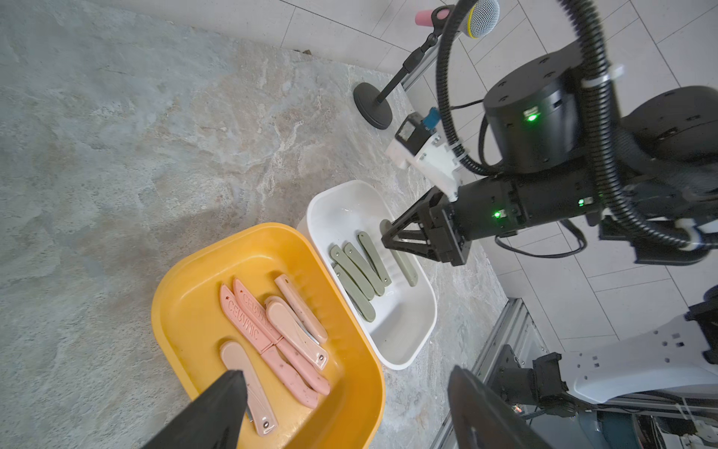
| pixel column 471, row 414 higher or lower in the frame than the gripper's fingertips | lower |
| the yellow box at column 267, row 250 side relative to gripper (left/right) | left |
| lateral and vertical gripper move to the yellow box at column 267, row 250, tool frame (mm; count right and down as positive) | -103, 71 |
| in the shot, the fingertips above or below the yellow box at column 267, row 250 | below |
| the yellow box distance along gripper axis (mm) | 206 |
